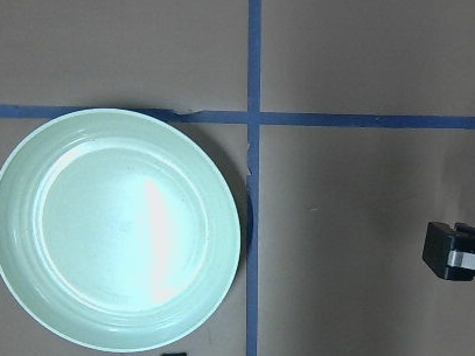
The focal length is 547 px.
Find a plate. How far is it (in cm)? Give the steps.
Location: (58, 227)
Endpoints: (114, 109), (114, 351)
Size in pixels = 351 - 109 = 242 px
True size ~ 19.3 cm
Depth = focal length * true size / size in pixels = 547 * 19.3 / 242 = 43.6 cm
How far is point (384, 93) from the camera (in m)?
0.43
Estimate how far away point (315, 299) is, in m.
0.47
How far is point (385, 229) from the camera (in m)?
0.45
